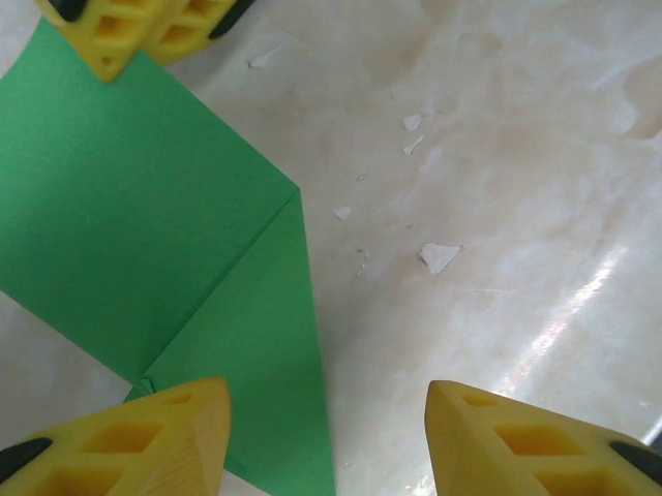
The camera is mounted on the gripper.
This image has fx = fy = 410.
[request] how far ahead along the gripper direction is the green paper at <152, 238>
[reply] Approx. 2.0 inches.
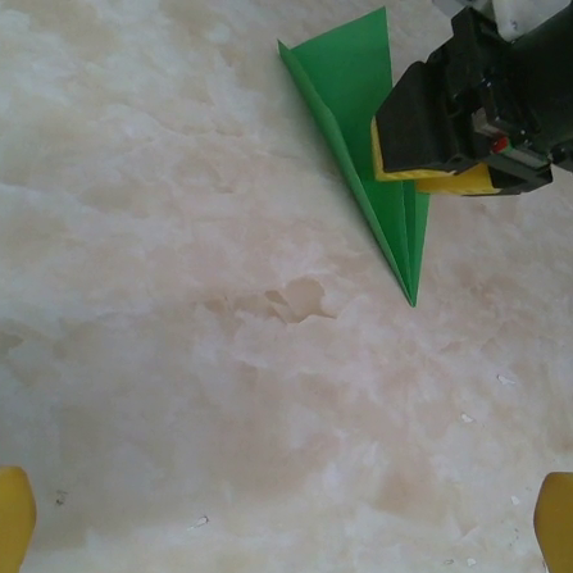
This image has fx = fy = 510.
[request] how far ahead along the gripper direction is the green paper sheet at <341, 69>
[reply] Approx. 12.3 inches.
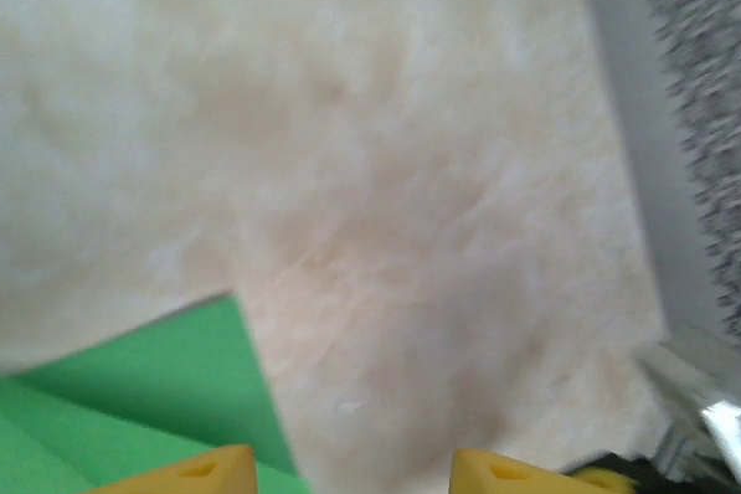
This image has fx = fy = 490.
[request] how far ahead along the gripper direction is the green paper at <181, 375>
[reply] Approx. 3.0 inches.
